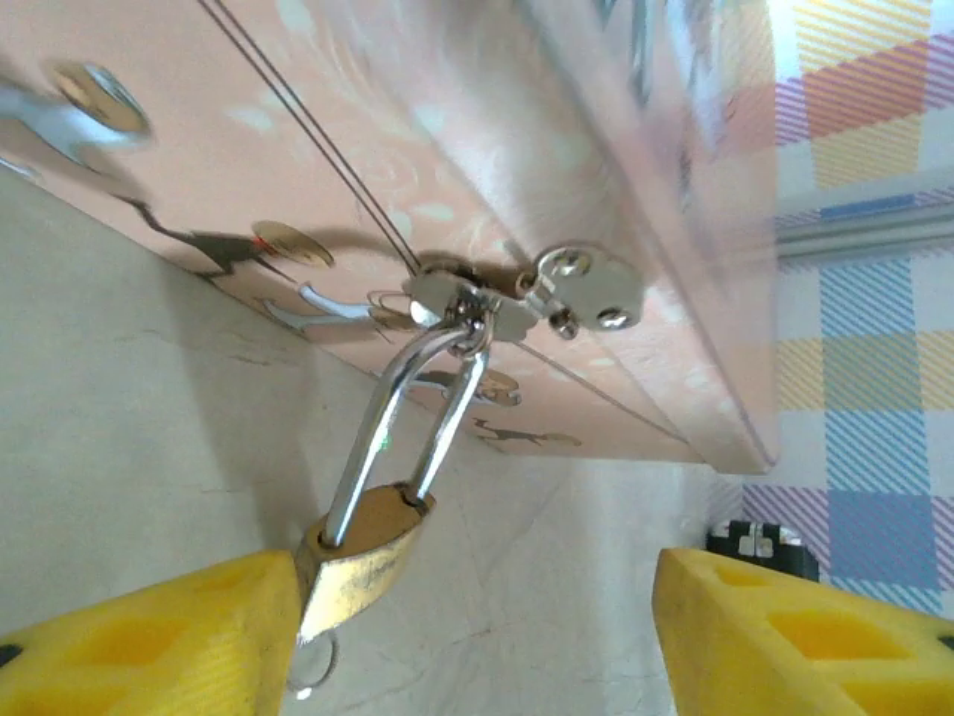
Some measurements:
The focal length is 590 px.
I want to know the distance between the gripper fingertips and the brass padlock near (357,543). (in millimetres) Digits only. 28
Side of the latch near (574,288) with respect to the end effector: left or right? right
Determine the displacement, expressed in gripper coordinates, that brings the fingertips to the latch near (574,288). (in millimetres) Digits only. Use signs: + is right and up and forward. 14, 45, 12
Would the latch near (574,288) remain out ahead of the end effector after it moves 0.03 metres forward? Nope
